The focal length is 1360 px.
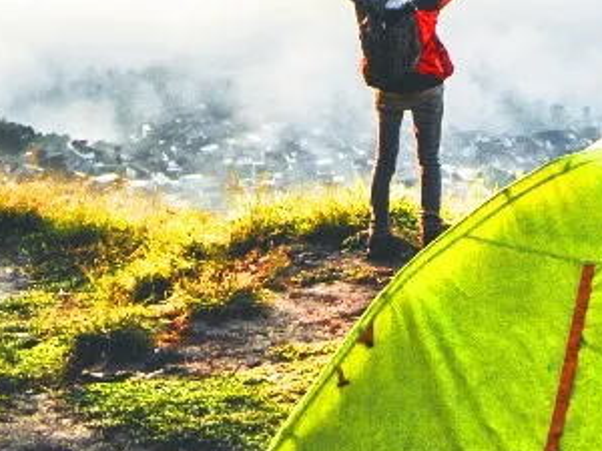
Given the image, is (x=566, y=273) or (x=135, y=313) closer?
(x=566, y=273)

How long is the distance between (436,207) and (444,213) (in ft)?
3.84

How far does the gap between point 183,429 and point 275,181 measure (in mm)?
5486

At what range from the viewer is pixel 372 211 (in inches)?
451

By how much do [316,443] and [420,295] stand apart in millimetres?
856

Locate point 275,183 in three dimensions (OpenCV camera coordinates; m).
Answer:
(-0.24, -0.41, 13.37)

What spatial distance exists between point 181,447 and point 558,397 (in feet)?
9.33

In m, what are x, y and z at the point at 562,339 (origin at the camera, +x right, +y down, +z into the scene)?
(1.17, 0.51, 6.03)

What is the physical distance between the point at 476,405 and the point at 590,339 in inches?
23.6

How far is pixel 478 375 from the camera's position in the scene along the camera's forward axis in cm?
618

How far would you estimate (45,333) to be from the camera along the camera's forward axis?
400 inches

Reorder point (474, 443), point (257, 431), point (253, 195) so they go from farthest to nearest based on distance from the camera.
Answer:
1. point (253, 195)
2. point (257, 431)
3. point (474, 443)

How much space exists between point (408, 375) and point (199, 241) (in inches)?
224

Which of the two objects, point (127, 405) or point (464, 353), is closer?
point (464, 353)

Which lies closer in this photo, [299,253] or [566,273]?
[566,273]

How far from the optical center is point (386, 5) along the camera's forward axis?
9.83 metres

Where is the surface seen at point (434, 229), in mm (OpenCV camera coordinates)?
(1098, 33, 11161)

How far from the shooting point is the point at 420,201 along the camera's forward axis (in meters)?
11.3

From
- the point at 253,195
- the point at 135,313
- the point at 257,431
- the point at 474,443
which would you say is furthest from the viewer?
the point at 253,195

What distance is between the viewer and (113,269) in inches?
458

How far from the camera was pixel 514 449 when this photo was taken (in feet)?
19.6

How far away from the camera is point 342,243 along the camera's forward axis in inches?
472

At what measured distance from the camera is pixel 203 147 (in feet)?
262
